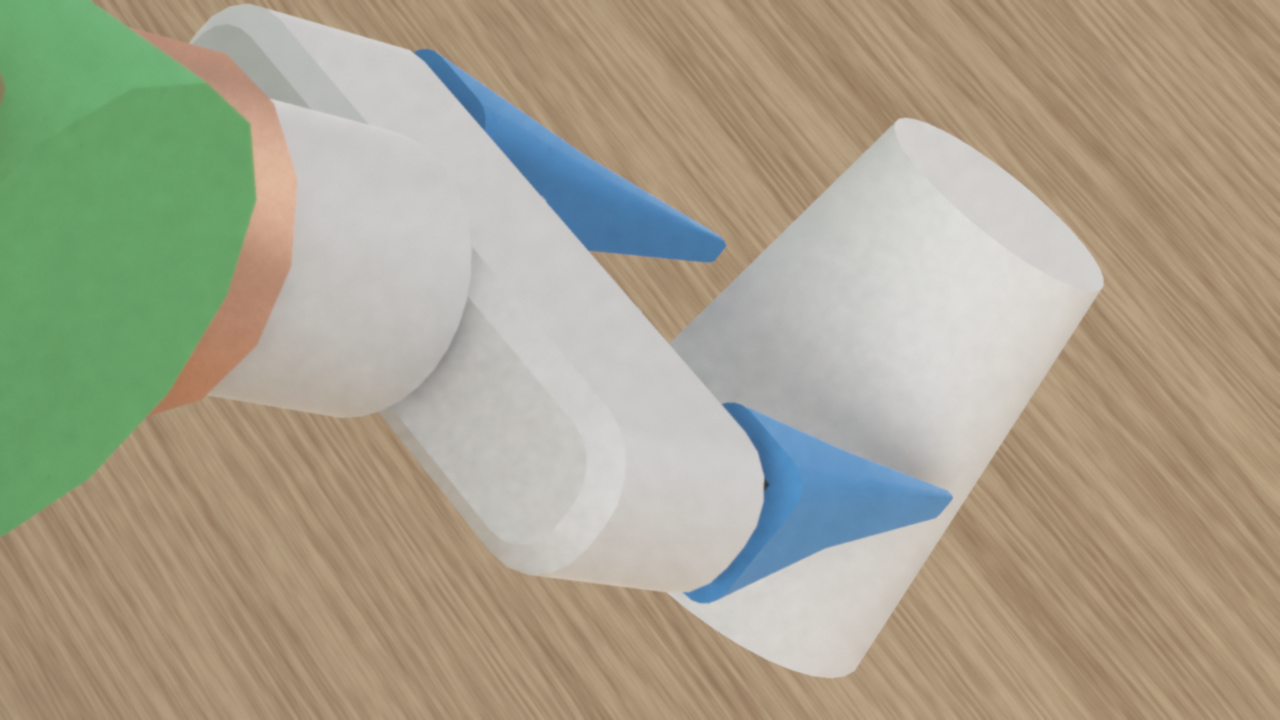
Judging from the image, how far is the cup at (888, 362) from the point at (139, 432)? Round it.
It's about 146 centimetres.

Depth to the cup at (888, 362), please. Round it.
About 85 centimetres from the camera.

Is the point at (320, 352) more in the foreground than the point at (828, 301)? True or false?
True

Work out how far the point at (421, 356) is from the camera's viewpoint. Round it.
I'd say 73 centimetres.

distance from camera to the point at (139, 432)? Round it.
227 centimetres.

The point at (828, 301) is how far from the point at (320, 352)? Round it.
It's about 18 centimetres.

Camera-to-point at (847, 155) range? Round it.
Somewhere near 256 centimetres.

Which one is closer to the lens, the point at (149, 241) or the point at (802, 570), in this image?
The point at (149, 241) is the nearer one.

